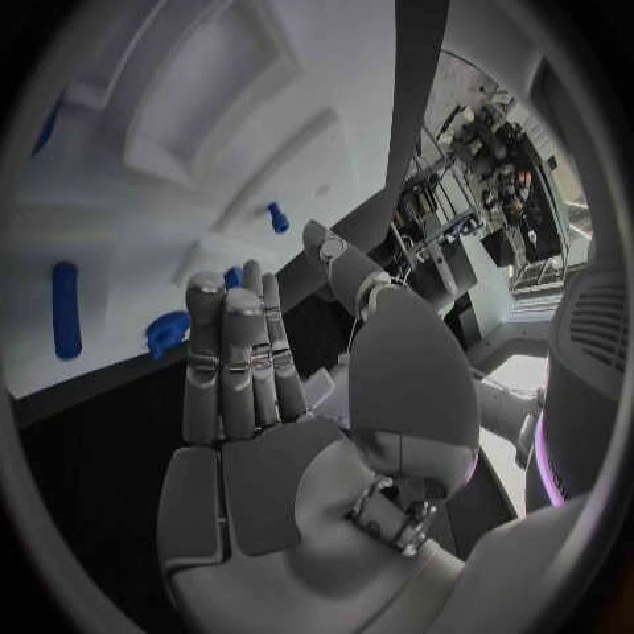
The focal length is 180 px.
Question: What distance is pixel (229,259) from the camera at in centimeters?
Answer: 17.2 centimetres.

Question: Is pixel (185,238) nearer than 21 centimetres to the camera or not?
Answer: Yes.

Question: how far is pixel (185,238) from pixel (176,259) in real life
[centimeters]
Answer: 2.2 centimetres.

Question: What distance is pixel (184,235) from the camera at in centimeters?
Answer: 10.8 centimetres.

Question: Straight-line distance, pixel (229,259) to pixel (184,151) in centimeters?
Answer: 11.5 centimetres.

Question: i need the depth for pixel (176,259)
[centimeters]
Answer: 12.1 centimetres.

